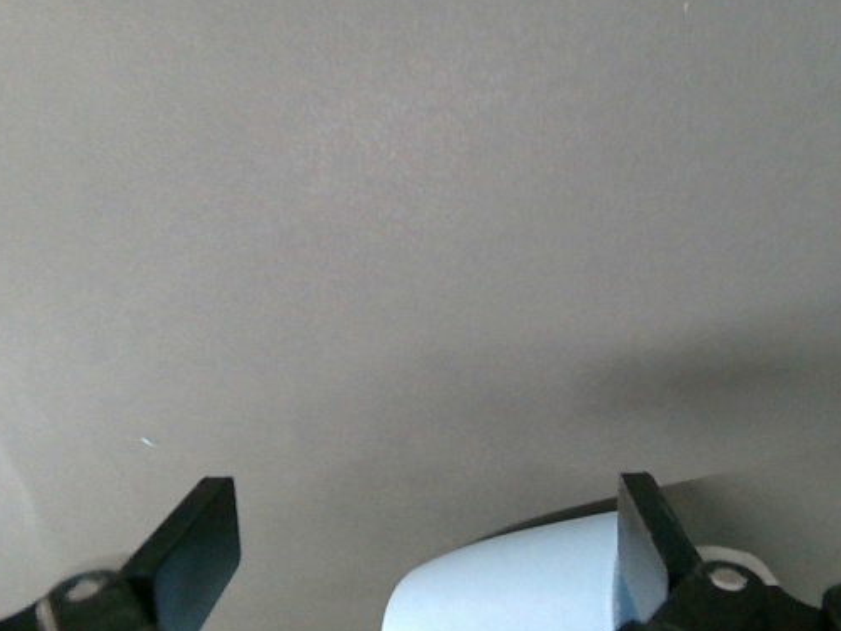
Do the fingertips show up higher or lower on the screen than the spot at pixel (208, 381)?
Lower
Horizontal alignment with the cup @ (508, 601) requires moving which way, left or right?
right
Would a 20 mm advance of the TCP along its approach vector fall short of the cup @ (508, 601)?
Yes
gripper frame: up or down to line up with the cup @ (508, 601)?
Down
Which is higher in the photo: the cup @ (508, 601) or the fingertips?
The fingertips
